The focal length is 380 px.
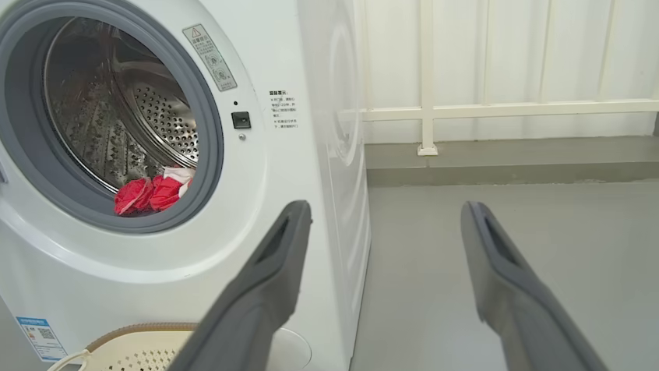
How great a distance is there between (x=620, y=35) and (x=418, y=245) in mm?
928

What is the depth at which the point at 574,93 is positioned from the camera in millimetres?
1150

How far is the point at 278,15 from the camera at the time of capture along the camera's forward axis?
15.58 inches

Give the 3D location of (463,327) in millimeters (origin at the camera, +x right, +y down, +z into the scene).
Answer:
(244, 259, 697)

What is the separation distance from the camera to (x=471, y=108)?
117.3cm

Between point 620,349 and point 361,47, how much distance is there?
3.241 ft

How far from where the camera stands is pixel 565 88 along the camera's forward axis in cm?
114.7

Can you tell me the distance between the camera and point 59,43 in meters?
0.567

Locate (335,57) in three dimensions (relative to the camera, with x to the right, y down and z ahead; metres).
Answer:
(0.007, -0.194, 0.560)

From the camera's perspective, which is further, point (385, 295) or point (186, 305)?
point (385, 295)

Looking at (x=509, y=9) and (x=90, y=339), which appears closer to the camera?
(x=90, y=339)

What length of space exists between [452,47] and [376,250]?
0.689 m

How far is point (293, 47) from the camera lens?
408 mm

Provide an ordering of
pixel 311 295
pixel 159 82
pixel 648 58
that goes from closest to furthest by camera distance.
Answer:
pixel 311 295 < pixel 159 82 < pixel 648 58

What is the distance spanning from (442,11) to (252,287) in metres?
1.223

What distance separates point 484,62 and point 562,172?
1.395 ft

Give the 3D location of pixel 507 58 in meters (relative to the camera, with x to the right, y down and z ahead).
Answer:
(0.567, -0.405, 1.133)

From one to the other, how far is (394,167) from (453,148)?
0.255m

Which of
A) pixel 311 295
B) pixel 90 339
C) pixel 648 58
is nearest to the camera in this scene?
pixel 311 295

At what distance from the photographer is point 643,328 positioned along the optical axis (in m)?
0.624

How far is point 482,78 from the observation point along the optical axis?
1.173 meters

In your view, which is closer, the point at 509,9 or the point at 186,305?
the point at 186,305

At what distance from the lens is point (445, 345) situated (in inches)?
26.44
